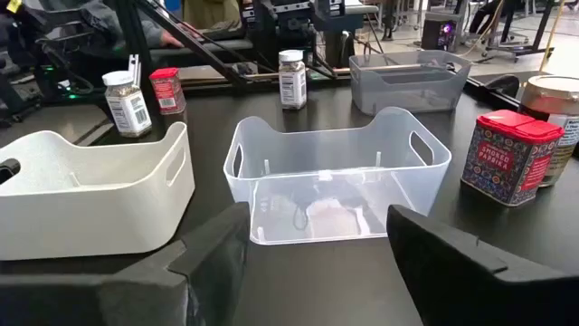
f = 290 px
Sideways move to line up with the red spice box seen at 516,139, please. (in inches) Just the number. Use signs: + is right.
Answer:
8.1
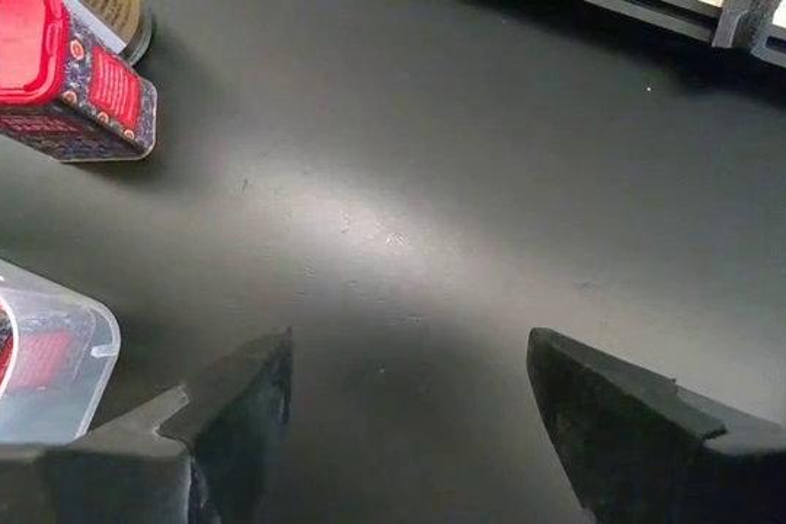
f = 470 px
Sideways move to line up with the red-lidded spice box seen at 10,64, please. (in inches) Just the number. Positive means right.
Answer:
-6.1
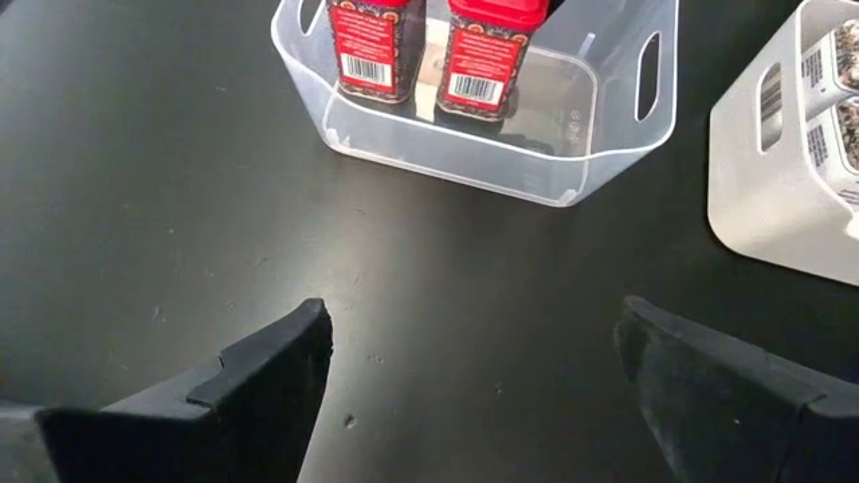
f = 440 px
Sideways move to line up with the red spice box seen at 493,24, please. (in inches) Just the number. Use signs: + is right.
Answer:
0.7
